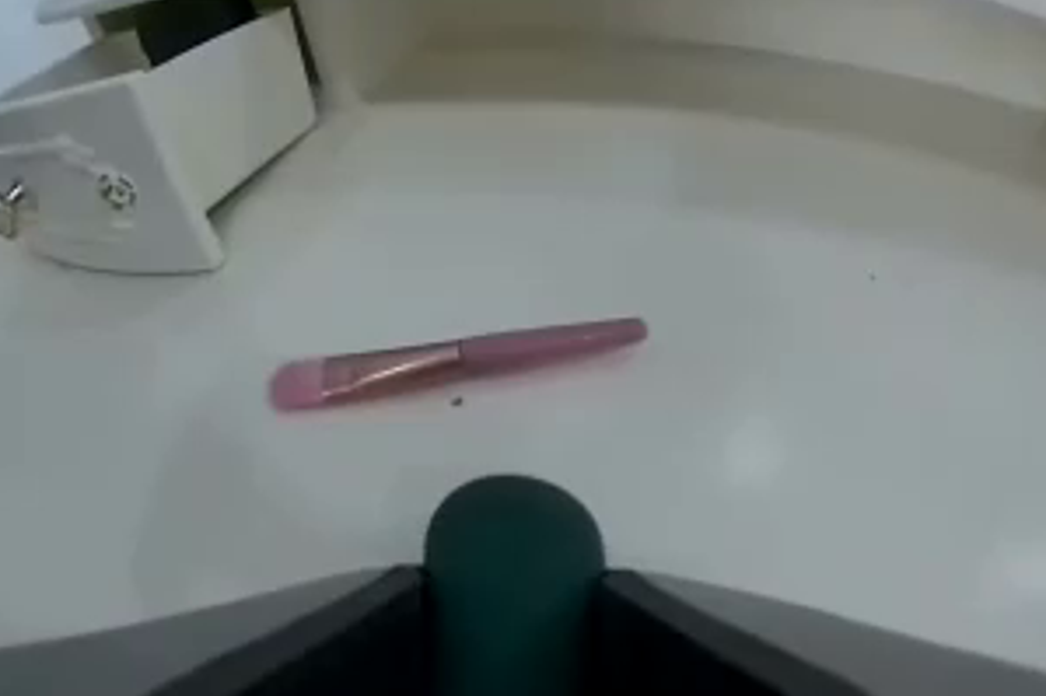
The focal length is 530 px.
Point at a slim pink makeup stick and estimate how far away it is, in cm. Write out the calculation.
Location: (397, 368)
Opposite edges: (270, 389), (644, 336)
Size in pixels = sqrt((644 - 270)^2 + (389 - 336)^2) = 378 px
Actual size ≈ 10.8 cm
Depth = focal length * actual size / size in pixels = 530 * 10.8 / 378 = 15.1 cm
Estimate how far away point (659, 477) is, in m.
0.121
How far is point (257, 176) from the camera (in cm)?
22.0
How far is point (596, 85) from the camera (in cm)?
24.2
